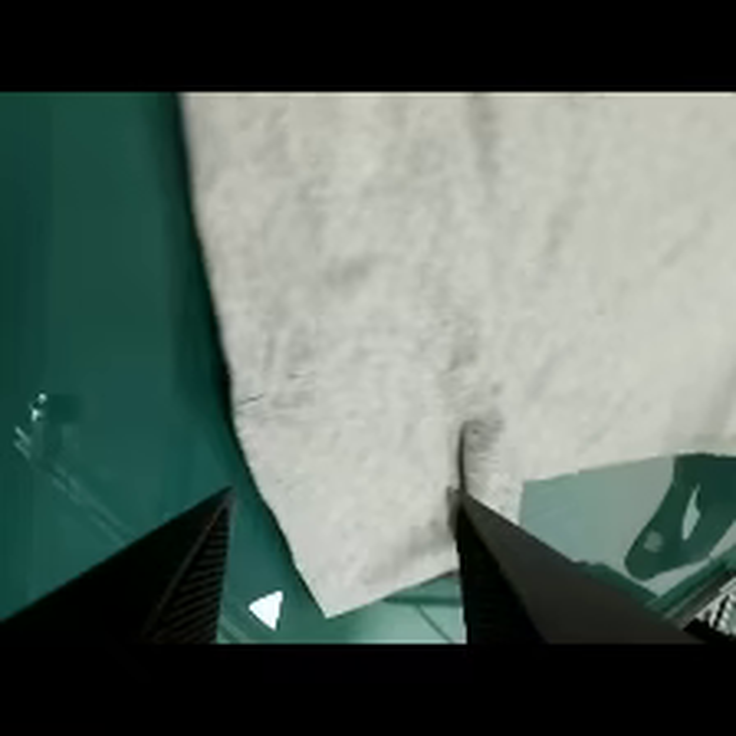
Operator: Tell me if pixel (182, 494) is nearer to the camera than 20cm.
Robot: nope
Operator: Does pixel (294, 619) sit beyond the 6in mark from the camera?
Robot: yep
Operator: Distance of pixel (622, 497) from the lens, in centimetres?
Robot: 57.3cm
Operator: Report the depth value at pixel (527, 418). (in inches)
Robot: 17.2in
